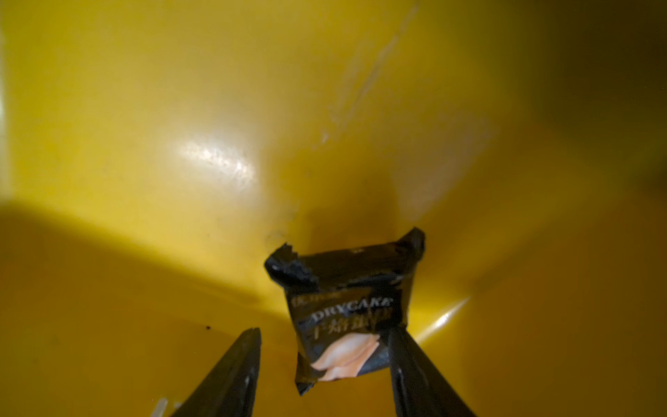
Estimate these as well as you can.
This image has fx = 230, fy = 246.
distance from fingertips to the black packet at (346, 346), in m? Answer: About 0.008 metres.
